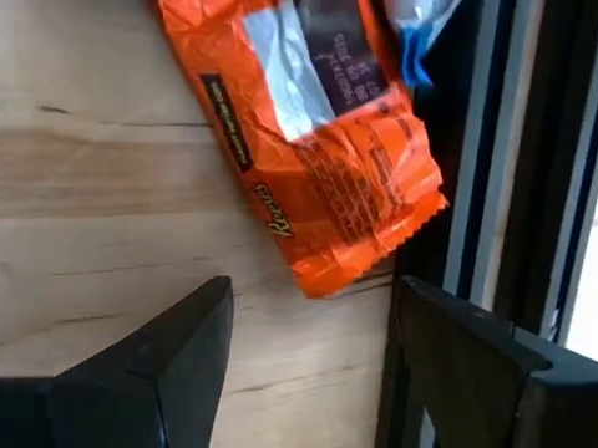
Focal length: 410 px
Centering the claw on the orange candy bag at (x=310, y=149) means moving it 4 millimetres left and 39 millimetres up.
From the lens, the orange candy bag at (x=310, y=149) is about 91 millimetres away.
